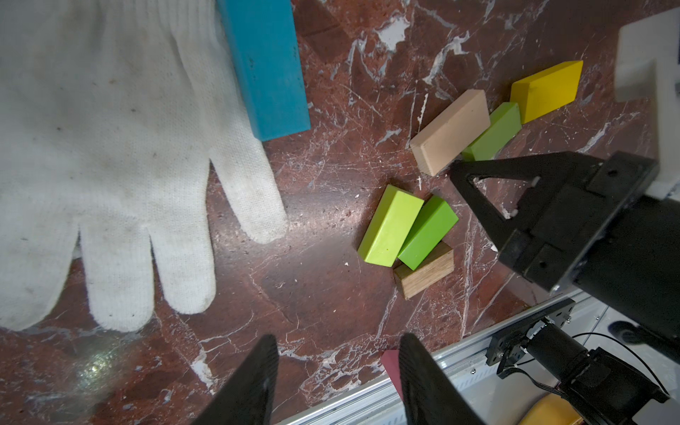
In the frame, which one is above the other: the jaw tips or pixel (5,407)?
In the frame, the jaw tips are above pixel (5,407).
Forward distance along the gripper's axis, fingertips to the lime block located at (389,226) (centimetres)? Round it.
10 centimetres along the approach axis.
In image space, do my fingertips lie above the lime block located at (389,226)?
No.
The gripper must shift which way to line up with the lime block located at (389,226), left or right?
right
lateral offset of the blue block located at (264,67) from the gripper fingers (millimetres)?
35 millimetres left, roughly.
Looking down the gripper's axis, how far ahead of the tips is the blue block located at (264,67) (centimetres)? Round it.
Still 7 centimetres.
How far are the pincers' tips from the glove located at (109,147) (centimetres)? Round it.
Looks like 13 centimetres.
